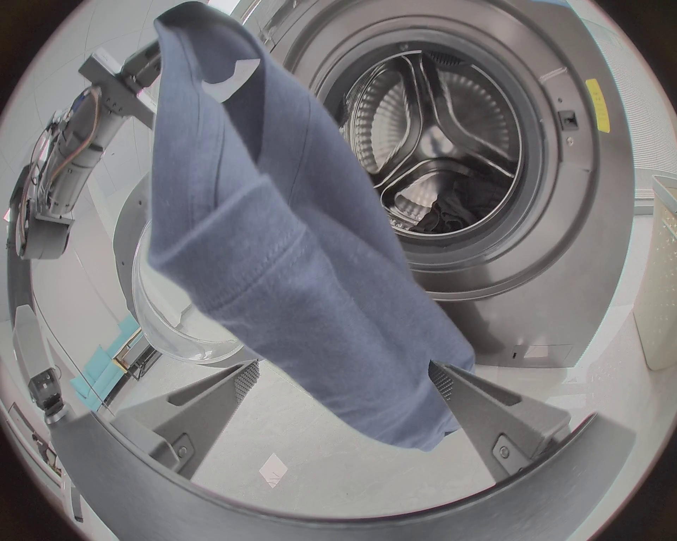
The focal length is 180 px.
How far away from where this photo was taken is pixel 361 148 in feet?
1.665

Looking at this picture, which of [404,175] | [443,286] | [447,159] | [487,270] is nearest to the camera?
[487,270]

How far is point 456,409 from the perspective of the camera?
66 mm

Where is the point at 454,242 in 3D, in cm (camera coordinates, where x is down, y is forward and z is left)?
(-4.4, 26.8, -18.8)

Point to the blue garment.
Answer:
[283,268]

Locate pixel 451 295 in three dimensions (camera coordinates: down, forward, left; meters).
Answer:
(0.045, 0.280, -0.190)

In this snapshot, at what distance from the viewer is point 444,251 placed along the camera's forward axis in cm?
26.0

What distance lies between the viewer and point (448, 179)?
0.405 metres

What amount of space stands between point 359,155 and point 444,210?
35.9 cm

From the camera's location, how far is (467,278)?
248mm

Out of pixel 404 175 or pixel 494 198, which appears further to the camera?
pixel 404 175

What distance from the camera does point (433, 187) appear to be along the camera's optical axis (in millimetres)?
450

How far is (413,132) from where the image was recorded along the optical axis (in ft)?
1.233

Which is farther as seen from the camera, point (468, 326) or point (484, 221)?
point (468, 326)

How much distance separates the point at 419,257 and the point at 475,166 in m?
0.314

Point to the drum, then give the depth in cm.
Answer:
(430,134), 35.6 cm

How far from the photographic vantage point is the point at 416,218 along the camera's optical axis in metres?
0.546

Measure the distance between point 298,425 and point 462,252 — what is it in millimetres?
597
